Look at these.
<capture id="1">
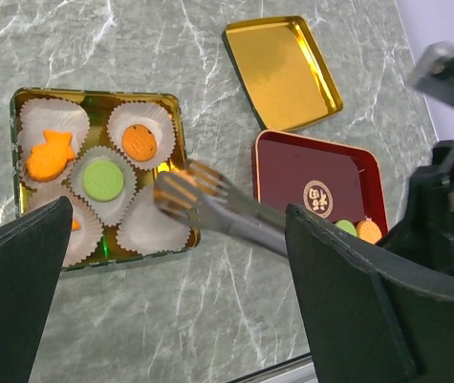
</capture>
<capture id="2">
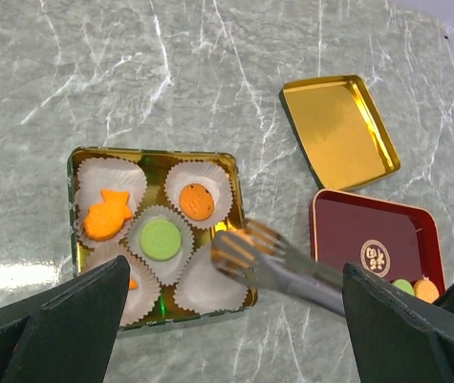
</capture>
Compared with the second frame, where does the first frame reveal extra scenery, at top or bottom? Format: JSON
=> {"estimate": "bottom"}
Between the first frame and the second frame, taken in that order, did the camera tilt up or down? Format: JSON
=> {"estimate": "up"}
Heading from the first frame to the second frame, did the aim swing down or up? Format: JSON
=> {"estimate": "up"}
